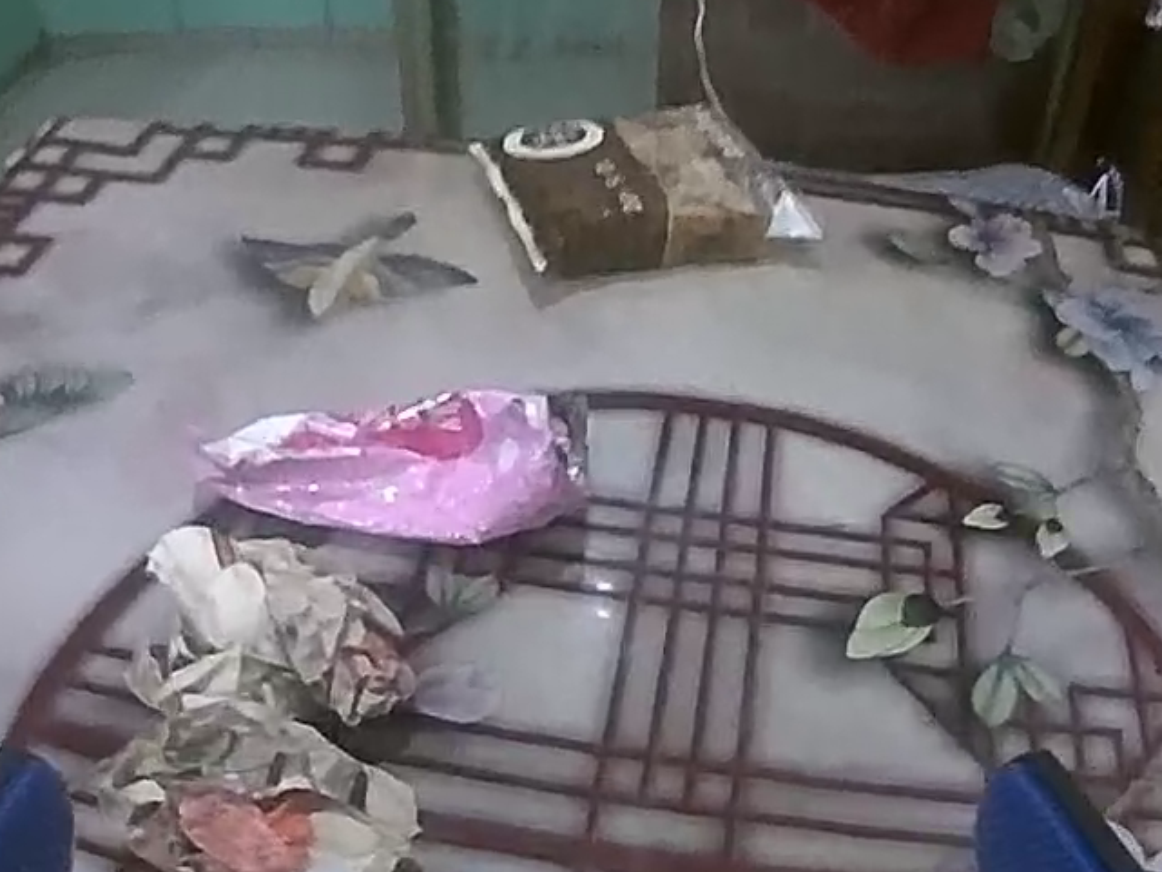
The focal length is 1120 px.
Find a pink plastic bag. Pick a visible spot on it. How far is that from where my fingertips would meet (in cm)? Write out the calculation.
Where the fingertips would meet: at (536, 761), depth ≈ 12.9 cm
Pink plastic bag: at (479, 465), depth ≈ 41.0 cm
Ahead = object depth − fingertip depth = 41.0 − 12.9 = 28.1 cm
Right of the fingertips ≈ -1.9 cm
Down from the fingertips ≈ -3.3 cm
Distance = √(ahead² + right² + down²) = √(28.1² + (-1.9)² + (-3.3)²) = 28.4 cm
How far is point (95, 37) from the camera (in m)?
2.659
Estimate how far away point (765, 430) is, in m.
0.461
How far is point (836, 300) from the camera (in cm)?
52.9
